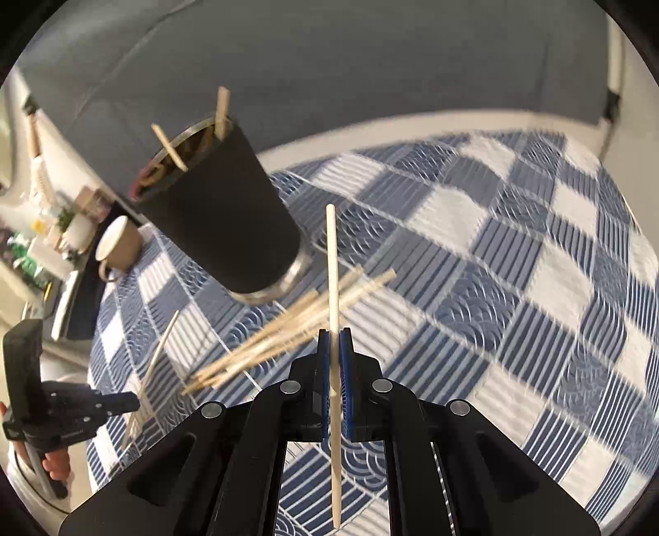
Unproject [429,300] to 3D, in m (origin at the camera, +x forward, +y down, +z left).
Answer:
(0.215, 0.023, -0.091)

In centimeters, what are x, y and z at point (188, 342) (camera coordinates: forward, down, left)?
(26.3, 8.2, 16.8)

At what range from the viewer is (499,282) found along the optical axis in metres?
0.201

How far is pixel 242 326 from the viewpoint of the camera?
0.254 meters

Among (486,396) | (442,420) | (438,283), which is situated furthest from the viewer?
(438,283)

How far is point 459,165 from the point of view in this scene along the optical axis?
0.907 ft

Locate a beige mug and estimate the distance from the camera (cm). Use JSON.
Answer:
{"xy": [119, 243], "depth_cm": 33.3}

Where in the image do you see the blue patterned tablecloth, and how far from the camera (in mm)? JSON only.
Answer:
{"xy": [515, 288], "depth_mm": 193}

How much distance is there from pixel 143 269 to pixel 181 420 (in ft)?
0.908

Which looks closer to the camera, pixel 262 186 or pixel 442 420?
pixel 442 420

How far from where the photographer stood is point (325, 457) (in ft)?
0.565

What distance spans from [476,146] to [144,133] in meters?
0.554

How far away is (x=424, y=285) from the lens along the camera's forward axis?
22.3cm

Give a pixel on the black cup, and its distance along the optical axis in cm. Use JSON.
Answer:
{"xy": [218, 210], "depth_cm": 16.5}

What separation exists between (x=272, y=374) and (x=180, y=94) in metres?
0.425

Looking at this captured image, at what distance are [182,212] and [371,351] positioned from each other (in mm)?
185

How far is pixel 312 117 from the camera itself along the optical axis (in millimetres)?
355

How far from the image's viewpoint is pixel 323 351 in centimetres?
10.4

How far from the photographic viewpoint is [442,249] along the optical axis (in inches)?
9.24

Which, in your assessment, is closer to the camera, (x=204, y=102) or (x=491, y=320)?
(x=491, y=320)
